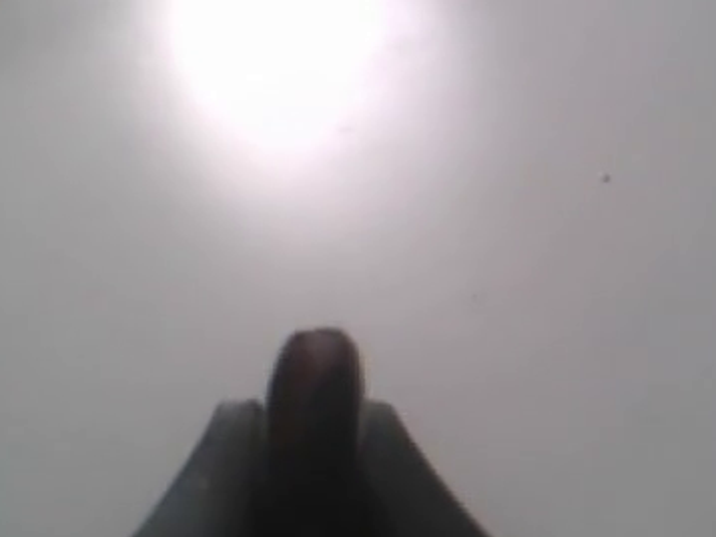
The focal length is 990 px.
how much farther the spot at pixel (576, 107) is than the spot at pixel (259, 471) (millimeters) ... 375
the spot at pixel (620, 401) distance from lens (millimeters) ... 355
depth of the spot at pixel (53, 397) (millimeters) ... 455
